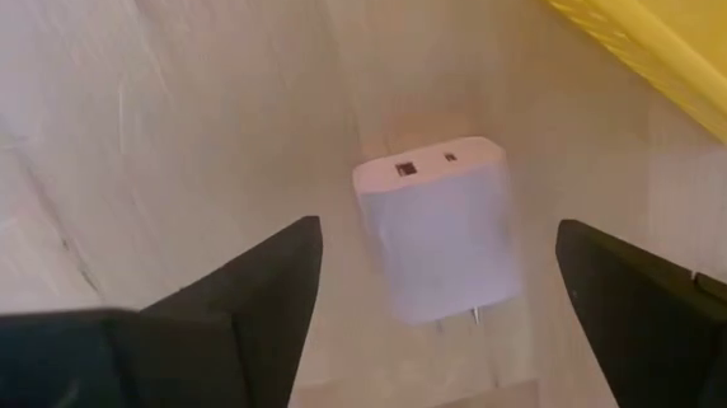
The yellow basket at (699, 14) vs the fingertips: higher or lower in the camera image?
Higher.
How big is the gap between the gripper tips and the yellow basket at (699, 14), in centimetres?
10.8 cm.
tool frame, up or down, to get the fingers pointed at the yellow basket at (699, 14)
Up.
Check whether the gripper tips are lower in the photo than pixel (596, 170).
Yes.
